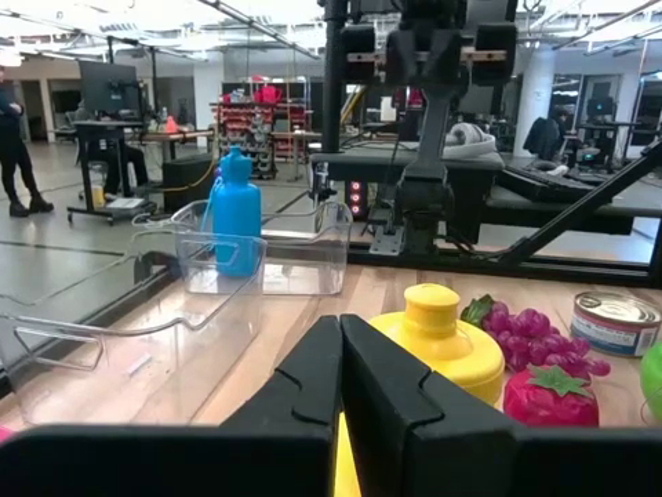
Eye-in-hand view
Depth comparison of the spot at (185, 21) and the spot at (585, 234): the farther is the spot at (185, 21).
The camera's distance to the spot at (574, 120) comes out to 17.3 ft.
The direct distance between the spot at (185, 21) and the spot at (306, 118) works out to 6.0 ft.
The z-distance from the camera to the spot at (562, 46) is 16.5 ft.
The vector from the spot at (562, 46) to the spot at (574, 120) has a length of 2.7 ft.
The camera is separated from the spot at (306, 118) by 17.9 ft.
